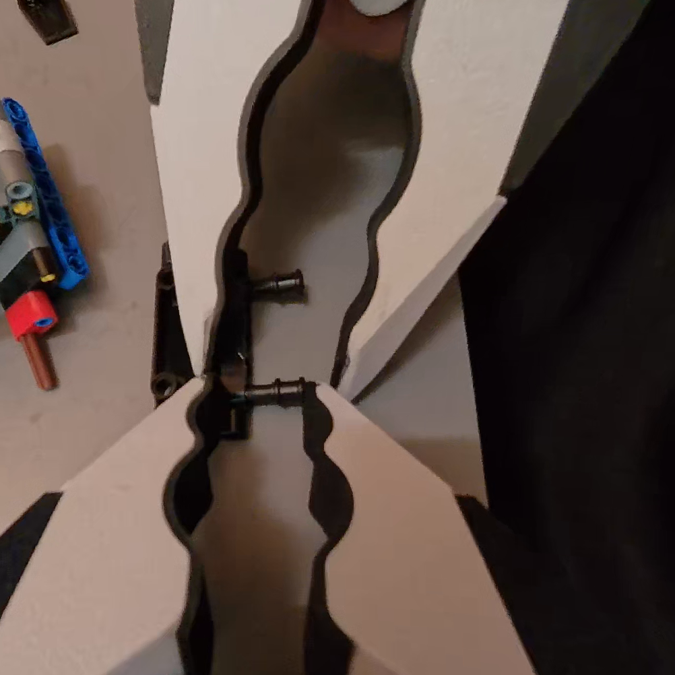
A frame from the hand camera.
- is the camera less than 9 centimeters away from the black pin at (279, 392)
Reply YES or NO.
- NO
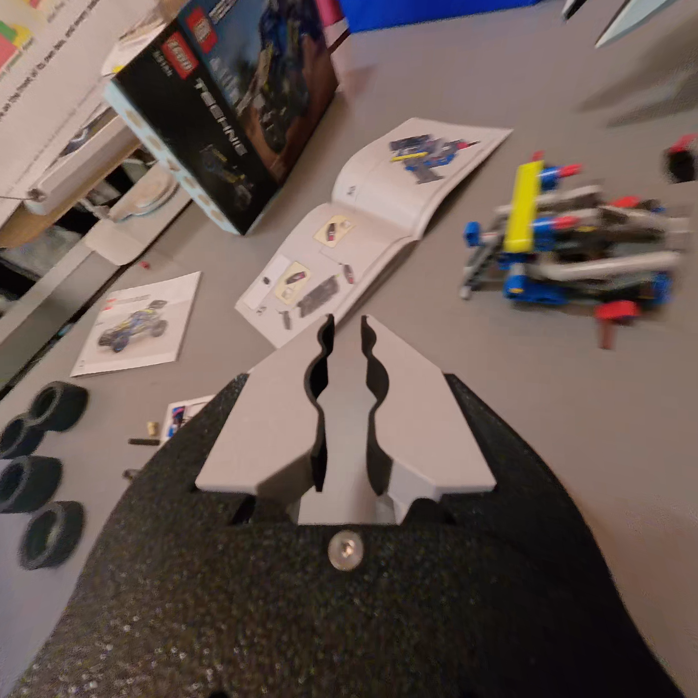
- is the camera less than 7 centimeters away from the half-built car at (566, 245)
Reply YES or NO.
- NO
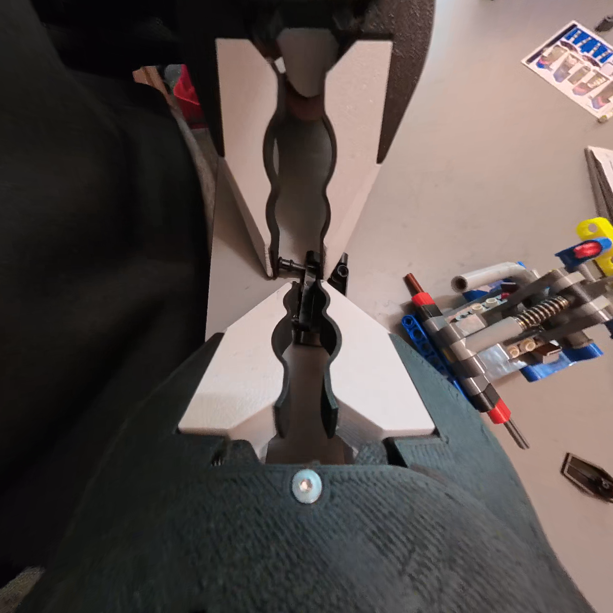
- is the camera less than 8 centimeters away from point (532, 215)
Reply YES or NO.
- NO
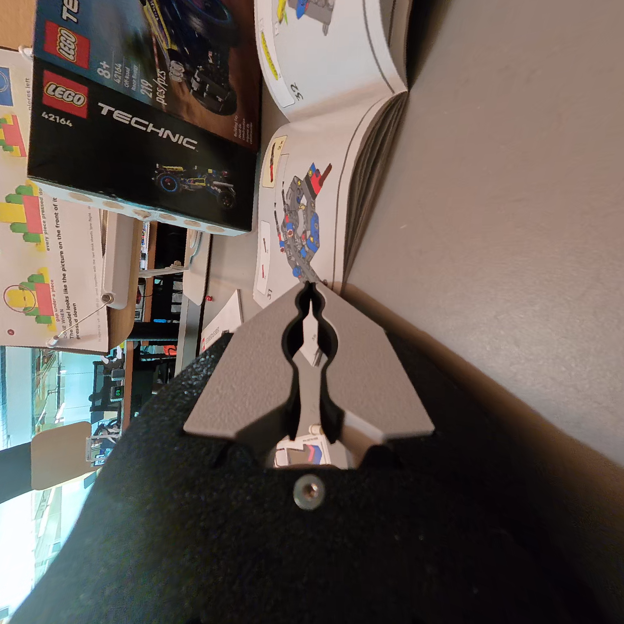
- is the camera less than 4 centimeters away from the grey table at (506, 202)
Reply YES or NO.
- NO
